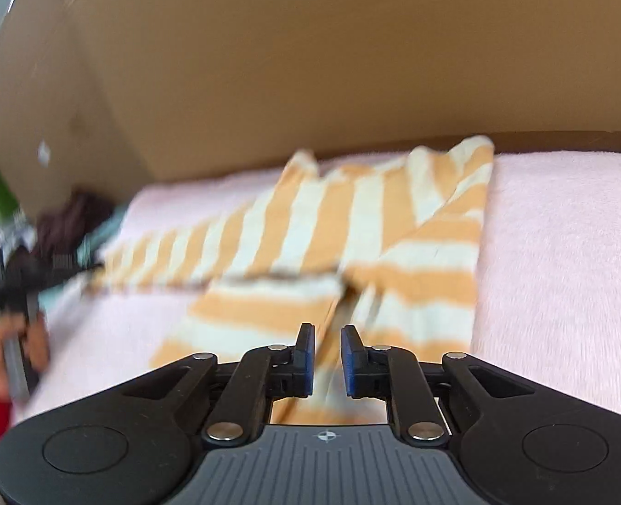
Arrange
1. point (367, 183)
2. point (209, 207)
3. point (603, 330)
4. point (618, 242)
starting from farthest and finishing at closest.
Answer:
point (209, 207) > point (367, 183) > point (618, 242) > point (603, 330)

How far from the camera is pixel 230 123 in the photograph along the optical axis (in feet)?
1.29

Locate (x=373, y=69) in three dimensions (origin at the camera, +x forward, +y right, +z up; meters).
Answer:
(0.288, 0.058, 0.174)

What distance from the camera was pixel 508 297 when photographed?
0.17m

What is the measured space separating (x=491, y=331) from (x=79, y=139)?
0.73m

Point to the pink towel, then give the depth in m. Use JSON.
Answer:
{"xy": [577, 247], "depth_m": 0.172}

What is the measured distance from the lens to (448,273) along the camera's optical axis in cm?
18.6

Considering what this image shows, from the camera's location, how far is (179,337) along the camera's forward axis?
23.4 centimetres

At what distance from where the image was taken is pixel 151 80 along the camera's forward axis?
14.71 inches

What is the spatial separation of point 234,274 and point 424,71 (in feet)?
0.81

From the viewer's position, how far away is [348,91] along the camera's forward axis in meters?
0.32

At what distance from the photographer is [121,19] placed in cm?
31.1

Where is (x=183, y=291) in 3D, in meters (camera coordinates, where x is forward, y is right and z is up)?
(0.301, -0.117, -0.036)

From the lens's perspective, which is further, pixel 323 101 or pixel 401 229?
pixel 323 101

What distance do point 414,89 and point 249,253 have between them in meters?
0.22

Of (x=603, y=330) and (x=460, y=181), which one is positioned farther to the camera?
(x=460, y=181)

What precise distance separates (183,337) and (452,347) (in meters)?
0.18

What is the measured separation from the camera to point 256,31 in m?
0.29
